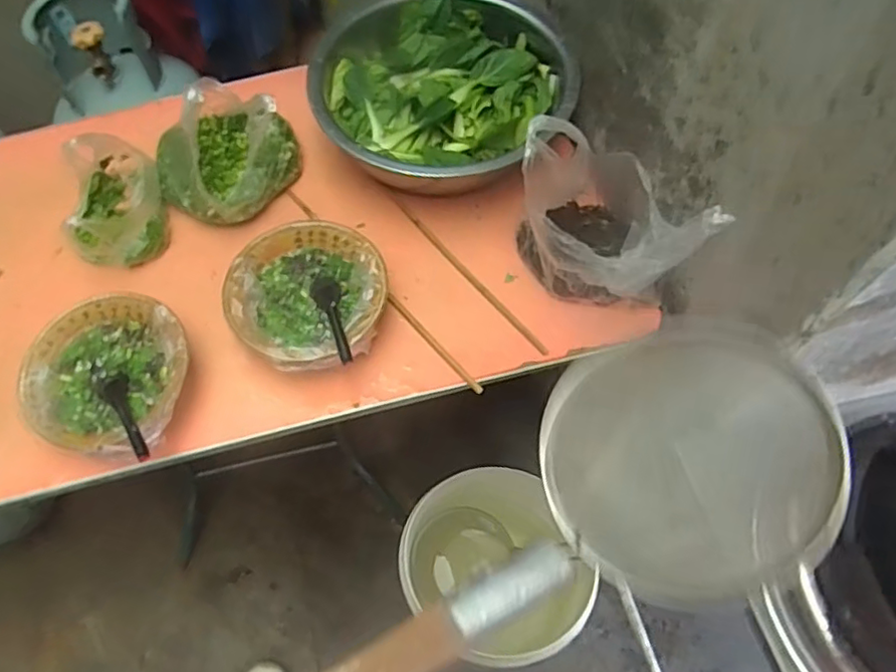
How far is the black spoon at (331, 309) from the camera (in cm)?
72.5
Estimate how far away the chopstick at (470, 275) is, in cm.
80.4
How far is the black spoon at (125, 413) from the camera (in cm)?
69.3
